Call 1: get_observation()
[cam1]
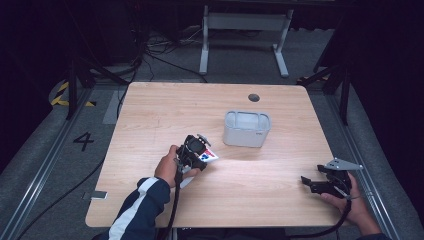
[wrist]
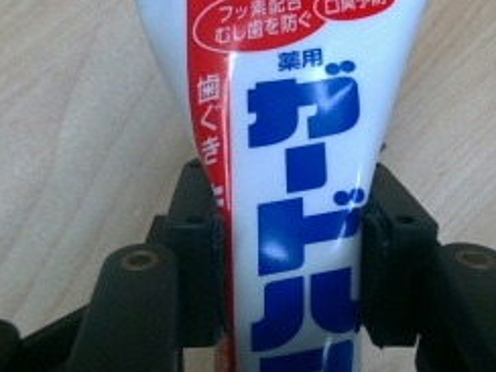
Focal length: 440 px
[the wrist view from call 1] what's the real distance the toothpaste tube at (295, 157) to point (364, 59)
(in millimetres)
21 mm
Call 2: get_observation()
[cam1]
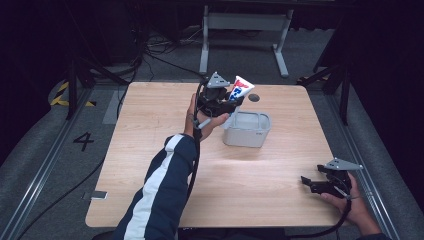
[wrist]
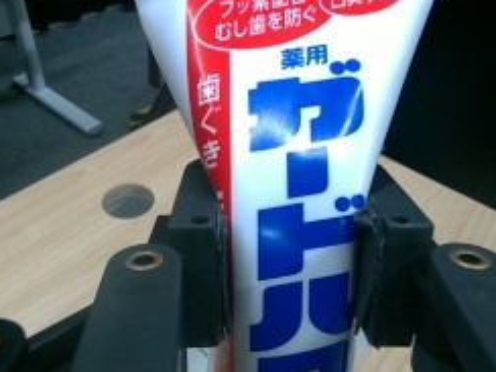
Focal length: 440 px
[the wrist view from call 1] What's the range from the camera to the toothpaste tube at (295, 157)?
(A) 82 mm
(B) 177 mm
A
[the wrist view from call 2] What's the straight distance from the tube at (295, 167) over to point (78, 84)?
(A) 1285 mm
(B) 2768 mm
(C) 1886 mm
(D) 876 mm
C
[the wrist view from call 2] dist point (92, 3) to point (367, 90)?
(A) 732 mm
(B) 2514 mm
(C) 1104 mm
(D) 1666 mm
B
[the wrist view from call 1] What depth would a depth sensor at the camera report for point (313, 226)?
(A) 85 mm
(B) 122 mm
A
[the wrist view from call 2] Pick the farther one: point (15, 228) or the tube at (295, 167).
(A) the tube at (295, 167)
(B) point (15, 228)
B
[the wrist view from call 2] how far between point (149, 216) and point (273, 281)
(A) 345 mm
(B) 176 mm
A
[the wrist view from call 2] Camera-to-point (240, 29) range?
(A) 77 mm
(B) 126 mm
A
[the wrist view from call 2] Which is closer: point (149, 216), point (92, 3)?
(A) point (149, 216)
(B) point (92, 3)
A
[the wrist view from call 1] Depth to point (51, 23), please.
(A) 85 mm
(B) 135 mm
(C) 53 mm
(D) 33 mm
B
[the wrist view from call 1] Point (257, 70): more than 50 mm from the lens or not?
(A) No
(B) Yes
B
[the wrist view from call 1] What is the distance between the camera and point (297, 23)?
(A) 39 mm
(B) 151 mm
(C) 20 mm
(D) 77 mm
D
